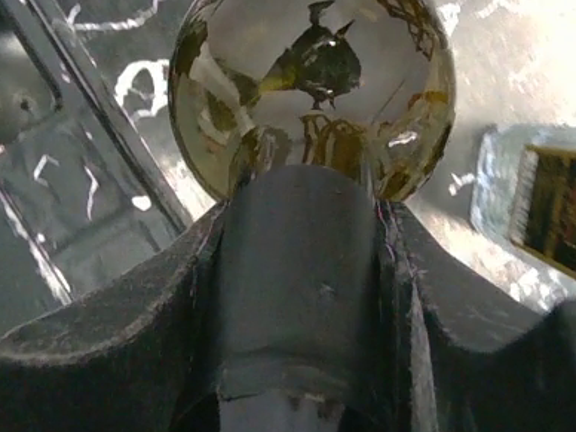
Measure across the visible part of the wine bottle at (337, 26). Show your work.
True size ≈ 6.0 cm
Endpoints: (183, 25), (442, 28)
Apparent size = √((442 − 183)² + (28 − 25)²) = 259 px
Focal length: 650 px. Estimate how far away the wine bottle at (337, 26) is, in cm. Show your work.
Distance from the camera = focal length × true size / apparent size = 650 × 6.0 / 259 = 15.1 cm
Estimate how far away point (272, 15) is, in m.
0.14
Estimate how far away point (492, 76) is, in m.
0.35
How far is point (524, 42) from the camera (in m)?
0.35
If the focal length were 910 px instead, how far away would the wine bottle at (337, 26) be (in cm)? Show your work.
Distance from the camera = focal length × true size / apparent size = 910 × 6.0 / 259 = 21.1 cm
